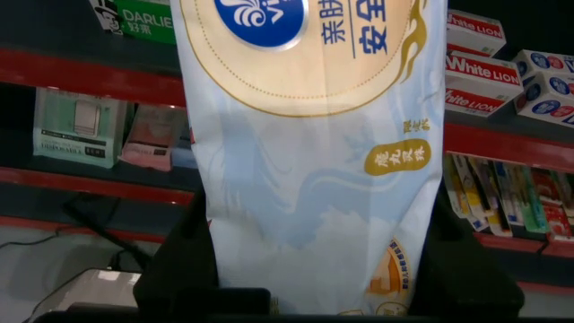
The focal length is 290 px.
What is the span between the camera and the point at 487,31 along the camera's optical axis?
352 mm

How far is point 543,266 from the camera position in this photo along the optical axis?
1.128m

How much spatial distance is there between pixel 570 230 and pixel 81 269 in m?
1.545

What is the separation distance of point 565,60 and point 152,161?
756mm

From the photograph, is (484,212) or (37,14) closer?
(37,14)

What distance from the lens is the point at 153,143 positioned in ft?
2.348

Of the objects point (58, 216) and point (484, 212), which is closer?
point (484, 212)

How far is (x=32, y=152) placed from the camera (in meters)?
0.694

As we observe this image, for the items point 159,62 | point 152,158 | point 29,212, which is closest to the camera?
point 159,62

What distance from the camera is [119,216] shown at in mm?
1073

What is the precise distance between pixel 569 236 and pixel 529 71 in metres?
0.720

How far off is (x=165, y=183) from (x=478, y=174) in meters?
0.834

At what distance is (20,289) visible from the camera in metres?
1.029

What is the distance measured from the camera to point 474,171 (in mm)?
813

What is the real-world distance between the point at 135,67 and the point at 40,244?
1.106 metres

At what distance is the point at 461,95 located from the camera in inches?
13.17

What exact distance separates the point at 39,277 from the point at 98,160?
68.2cm

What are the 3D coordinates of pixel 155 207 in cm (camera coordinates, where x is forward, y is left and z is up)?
(109.1, 46.6, -16.1)

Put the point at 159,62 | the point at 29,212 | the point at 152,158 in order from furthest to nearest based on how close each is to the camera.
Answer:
the point at 29,212 > the point at 152,158 > the point at 159,62

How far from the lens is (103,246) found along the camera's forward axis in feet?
3.582

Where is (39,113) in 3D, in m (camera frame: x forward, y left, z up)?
(0.666, 0.545, 0.115)

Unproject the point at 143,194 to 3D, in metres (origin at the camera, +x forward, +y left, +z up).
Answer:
(0.718, 0.337, -0.073)

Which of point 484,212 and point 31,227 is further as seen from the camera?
point 31,227
